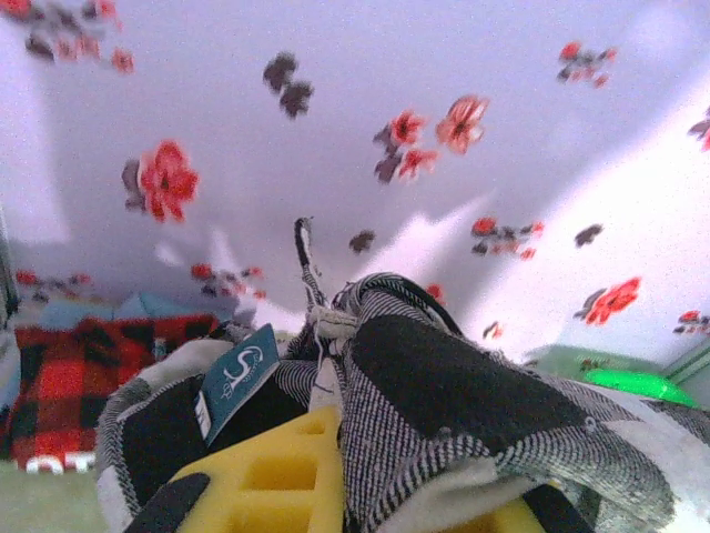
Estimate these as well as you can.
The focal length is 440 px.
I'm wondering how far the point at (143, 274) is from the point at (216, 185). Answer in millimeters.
roughly 193 millimeters

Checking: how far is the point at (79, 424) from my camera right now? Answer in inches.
Depth: 18.0 inches.

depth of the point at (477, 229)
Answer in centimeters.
61.6 centimeters, roughly.

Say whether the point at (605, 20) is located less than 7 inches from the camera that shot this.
No.

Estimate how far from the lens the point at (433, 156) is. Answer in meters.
Depth: 0.534 meters.

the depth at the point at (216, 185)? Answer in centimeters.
53.9 centimeters from the camera.

